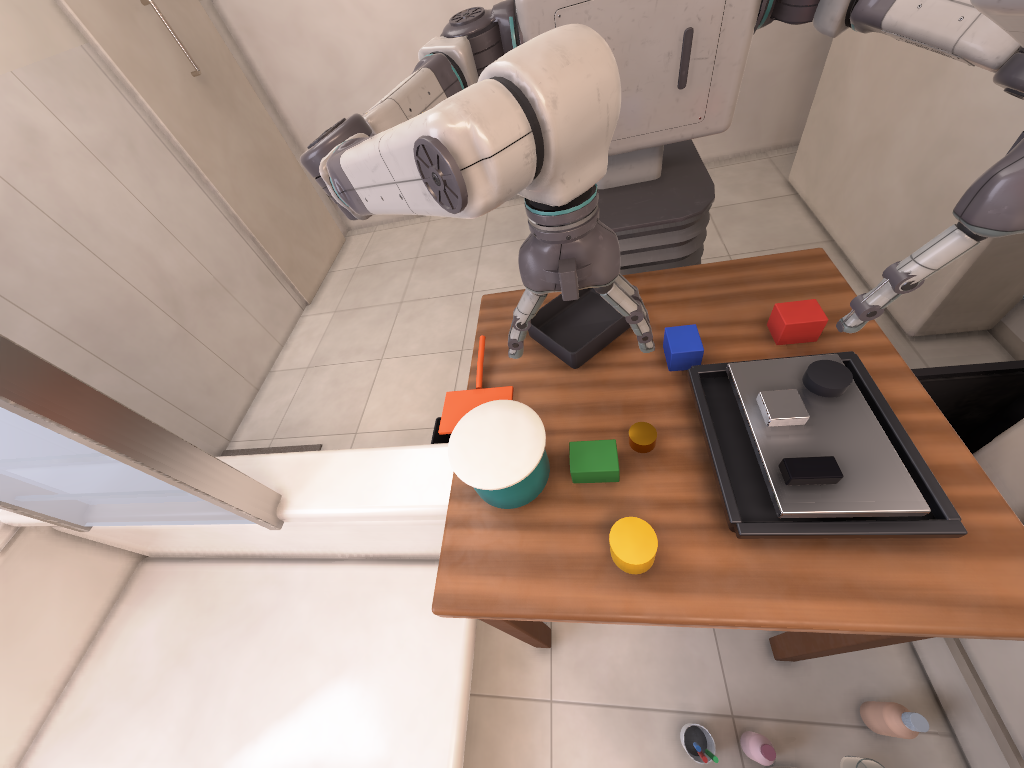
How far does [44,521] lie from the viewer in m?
0.958

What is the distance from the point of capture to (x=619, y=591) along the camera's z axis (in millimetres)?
486

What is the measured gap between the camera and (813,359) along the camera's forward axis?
0.538 metres

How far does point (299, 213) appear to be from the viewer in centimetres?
251.8

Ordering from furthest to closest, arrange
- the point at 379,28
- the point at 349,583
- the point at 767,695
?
1. the point at 379,28
2. the point at 349,583
3. the point at 767,695

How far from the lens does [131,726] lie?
107.0 centimetres

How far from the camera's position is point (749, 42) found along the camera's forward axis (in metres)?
0.600

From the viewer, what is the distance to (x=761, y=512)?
479 millimetres

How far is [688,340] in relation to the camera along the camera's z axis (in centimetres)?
63.8

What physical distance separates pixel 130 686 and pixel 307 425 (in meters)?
1.023

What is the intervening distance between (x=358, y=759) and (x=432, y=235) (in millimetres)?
2660

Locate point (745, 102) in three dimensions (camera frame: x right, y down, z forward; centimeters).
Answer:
(135.2, -163.0, 226.5)

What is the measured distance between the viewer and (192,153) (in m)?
1.849

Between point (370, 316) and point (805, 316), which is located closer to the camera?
point (805, 316)

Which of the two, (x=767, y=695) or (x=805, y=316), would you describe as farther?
(x=767, y=695)

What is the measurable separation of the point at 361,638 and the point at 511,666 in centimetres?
43.2

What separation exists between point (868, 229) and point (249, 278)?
2.958 metres

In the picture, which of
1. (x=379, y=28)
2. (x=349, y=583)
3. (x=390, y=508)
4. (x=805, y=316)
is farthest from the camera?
(x=379, y=28)

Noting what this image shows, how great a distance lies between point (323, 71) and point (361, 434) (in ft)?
7.009

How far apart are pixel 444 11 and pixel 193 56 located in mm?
1250

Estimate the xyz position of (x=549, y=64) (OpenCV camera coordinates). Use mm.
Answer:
(22, -185, 227)

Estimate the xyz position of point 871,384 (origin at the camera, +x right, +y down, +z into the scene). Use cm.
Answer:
(48.6, 0.1, 52.9)

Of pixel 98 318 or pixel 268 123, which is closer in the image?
pixel 98 318
